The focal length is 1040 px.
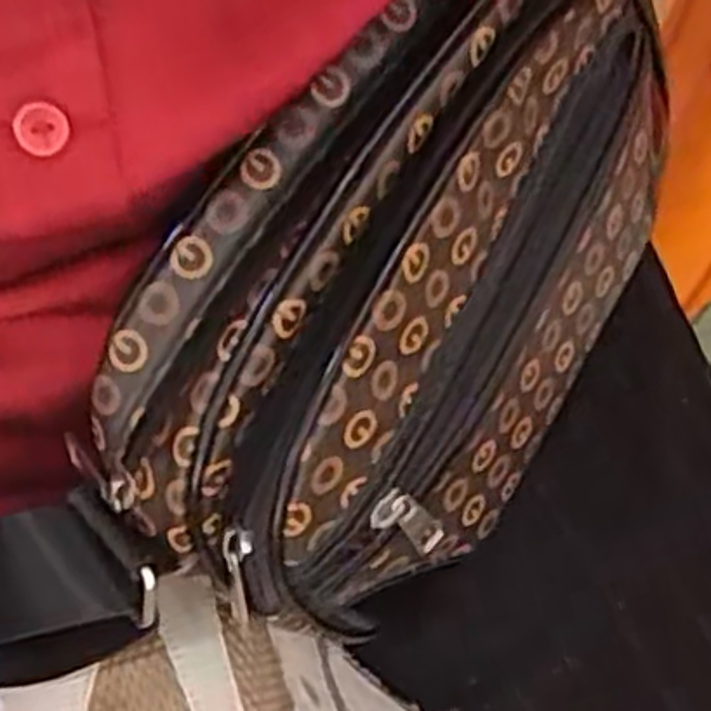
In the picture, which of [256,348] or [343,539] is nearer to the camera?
[256,348]

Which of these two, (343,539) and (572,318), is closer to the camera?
(343,539)

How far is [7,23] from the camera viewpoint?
0.762 ft

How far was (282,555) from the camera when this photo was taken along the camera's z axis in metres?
0.264

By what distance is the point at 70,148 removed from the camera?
0.795ft

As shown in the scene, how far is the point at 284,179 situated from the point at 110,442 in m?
0.082

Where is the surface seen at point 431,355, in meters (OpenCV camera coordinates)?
(0.021, 0.000, 0.278)

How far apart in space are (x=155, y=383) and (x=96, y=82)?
0.074 m

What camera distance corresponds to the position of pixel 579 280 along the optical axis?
32.0 cm

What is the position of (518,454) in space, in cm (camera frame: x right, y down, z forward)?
(5.1, 3.1, 32.5)

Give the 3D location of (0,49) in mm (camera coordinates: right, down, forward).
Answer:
(-78, -68, 234)

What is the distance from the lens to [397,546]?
0.965ft

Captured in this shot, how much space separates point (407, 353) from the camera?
0.268 meters

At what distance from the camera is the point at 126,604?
0.281m

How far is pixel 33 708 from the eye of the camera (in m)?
0.325

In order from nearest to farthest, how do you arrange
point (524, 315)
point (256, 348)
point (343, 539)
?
1. point (256, 348)
2. point (343, 539)
3. point (524, 315)

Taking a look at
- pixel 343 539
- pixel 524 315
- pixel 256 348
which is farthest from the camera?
pixel 524 315

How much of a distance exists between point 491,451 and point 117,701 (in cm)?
13.5

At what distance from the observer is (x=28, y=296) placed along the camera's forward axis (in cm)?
28.9

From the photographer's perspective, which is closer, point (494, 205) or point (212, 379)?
point (212, 379)

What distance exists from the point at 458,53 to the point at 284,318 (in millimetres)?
80
